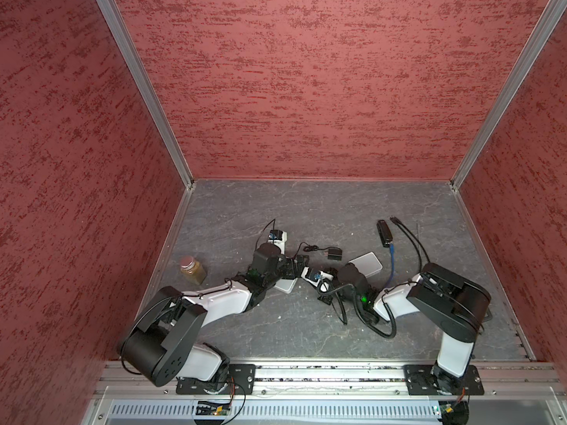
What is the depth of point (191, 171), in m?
1.24
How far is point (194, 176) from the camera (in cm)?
126.7
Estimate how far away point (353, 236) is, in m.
1.06
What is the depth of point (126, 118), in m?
0.86
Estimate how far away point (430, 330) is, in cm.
84.1
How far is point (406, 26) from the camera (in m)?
0.80
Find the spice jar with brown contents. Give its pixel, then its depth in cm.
(195, 269), 87.0 cm
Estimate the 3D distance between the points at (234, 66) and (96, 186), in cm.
52.9
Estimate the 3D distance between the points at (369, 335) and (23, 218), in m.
0.87
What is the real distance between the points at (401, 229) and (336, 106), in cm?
51.9
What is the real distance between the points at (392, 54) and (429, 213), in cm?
61.1
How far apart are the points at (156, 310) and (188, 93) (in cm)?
77.2
